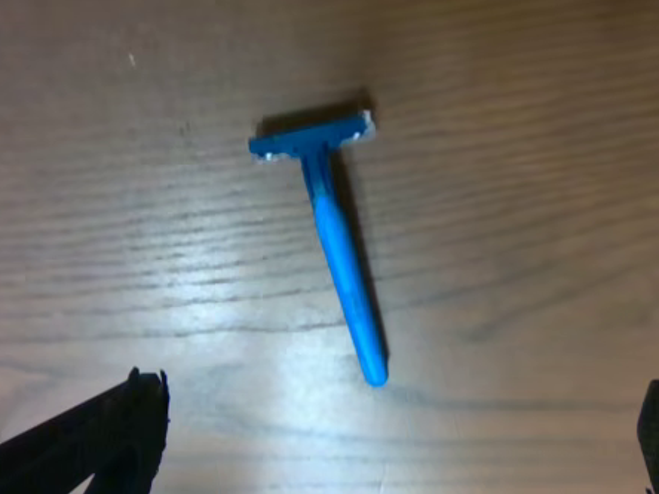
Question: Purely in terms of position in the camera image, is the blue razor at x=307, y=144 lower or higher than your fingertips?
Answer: The blue razor at x=307, y=144 is higher in the camera image.

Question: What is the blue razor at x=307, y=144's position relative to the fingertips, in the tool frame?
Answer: The fingertips need to go 32 millimeters left, 33 millimeters up and 89 millimeters forward.

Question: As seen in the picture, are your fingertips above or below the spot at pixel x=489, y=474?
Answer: The fingertips appear above the spot at pixel x=489, y=474 in the picture.

